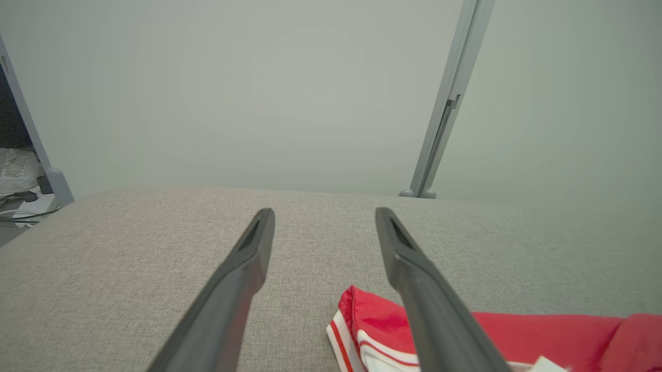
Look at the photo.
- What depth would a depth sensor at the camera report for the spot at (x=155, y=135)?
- Approximately 24.1 in.
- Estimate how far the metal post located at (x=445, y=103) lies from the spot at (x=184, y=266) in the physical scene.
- Looks like 25.6 in.
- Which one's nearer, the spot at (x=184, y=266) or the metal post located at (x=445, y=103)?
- The spot at (x=184, y=266) is the nearer one.
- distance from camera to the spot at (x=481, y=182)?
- I'd estimate 29.4 in.
